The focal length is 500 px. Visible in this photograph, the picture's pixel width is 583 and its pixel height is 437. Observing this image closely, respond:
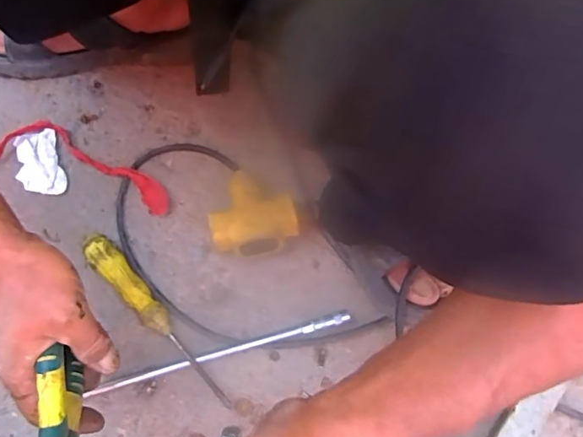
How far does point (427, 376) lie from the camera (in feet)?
0.98

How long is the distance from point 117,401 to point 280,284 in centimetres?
19.1

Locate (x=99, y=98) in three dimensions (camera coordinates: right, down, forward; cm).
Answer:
(-22.7, -14.1, 55.9)

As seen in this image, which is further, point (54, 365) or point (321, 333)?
point (321, 333)

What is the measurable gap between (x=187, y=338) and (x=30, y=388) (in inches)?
6.68

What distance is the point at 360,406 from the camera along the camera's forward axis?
0.29m

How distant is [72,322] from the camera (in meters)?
0.30

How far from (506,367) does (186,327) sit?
0.27 m

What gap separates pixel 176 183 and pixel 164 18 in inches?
7.23

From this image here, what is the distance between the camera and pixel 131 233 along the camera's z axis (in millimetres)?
500

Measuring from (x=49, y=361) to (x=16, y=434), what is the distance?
172mm

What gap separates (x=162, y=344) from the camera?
464 mm

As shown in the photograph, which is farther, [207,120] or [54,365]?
[207,120]

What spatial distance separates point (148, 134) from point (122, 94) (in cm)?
6.4

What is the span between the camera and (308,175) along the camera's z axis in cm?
55.4

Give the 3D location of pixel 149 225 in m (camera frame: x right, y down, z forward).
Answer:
(-0.151, 0.007, 0.507)

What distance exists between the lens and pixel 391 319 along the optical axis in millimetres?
505

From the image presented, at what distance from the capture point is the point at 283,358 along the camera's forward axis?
19.00 inches

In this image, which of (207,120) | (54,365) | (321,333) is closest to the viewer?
(54,365)

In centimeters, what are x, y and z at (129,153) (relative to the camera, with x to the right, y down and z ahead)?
(-18.2, -7.1, 53.2)

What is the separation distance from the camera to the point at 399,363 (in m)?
0.31

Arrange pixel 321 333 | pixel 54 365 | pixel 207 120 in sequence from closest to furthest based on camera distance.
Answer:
1. pixel 54 365
2. pixel 321 333
3. pixel 207 120
